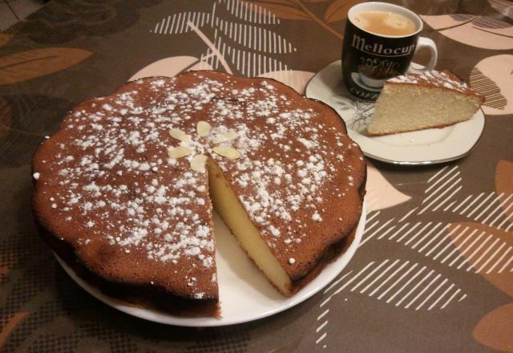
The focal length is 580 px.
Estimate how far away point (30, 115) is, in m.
0.616
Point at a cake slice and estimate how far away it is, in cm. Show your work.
Position in the image: (423, 103)
Endpoints: (374, 112), (482, 96)
Size in the image = √((482 - 374)² + (112 - 96)²) = 109 px
Physical size ≈ 11.3 cm
Distance = focal length × physical size / size in the image = 580 × 11.3 / 109 = 60.1 cm
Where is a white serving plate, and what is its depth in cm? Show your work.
Position in the image: (236, 284)
Endpoints: (94, 296), (349, 260)
Size in the image = √((349 - 94)² + (296 - 260)²) = 258 px
Physical size ≈ 20.2 cm
Distance = focal length × physical size / size in the image = 580 × 20.2 / 258 = 45.4 cm
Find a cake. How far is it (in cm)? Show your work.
Position in the image: (188, 167)
Endpoints: (34, 200), (364, 174)
Size in the image = √((364 - 34)² + (200 - 174)²) = 331 px
Physical size ≈ 27.4 cm
Distance = focal length × physical size / size in the image = 580 × 27.4 / 331 = 48.0 cm
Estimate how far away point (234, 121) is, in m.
0.530
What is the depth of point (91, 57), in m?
0.695
